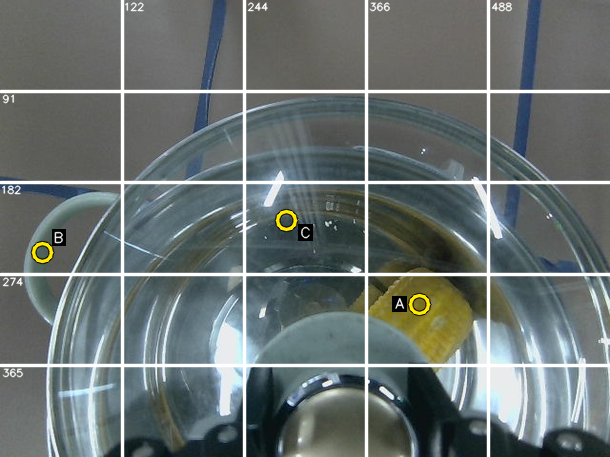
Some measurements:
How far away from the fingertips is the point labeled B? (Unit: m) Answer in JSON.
{"result_m": 0.15}
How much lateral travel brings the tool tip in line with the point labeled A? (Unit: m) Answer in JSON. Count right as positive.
{"right_m": 0.05}
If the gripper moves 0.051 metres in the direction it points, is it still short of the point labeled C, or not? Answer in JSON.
{"result": true}
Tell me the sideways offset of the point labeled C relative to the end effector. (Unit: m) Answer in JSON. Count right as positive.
{"right_m": -0.02}
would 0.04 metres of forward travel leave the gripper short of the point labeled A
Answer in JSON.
{"result": true}
